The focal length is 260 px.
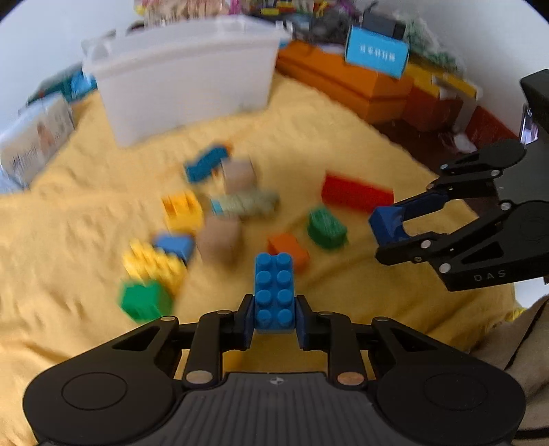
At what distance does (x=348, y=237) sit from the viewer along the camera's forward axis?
230 millimetres

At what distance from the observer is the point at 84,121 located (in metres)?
0.317

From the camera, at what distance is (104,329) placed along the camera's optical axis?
0.528ft

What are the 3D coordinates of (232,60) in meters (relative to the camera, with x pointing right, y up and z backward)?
(-0.054, 0.237, -0.268)

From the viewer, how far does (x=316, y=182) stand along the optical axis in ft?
0.895

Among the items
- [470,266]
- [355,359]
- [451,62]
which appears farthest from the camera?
[451,62]

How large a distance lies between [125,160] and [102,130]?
11.1 centimetres

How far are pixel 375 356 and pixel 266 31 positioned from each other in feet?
1.385

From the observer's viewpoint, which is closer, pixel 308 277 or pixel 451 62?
pixel 308 277

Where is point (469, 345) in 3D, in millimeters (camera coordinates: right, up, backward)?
(172, -89, -163)

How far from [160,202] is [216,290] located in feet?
0.370

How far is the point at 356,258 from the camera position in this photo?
21.6 cm

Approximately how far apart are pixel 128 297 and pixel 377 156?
326mm

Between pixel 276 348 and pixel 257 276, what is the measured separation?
5.8 cm

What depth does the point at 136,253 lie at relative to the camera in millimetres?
184

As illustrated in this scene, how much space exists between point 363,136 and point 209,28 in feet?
1.079

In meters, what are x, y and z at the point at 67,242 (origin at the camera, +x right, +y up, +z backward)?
(-0.208, 0.001, -0.197)

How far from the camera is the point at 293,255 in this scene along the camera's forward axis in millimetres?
201

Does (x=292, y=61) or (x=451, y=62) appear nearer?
(x=451, y=62)

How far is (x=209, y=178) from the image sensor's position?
26.1 cm

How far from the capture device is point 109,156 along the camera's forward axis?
0.926ft

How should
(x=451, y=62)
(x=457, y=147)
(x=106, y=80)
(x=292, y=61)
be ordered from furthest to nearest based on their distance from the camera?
(x=292, y=61) → (x=457, y=147) → (x=451, y=62) → (x=106, y=80)

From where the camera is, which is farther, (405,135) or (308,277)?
(405,135)
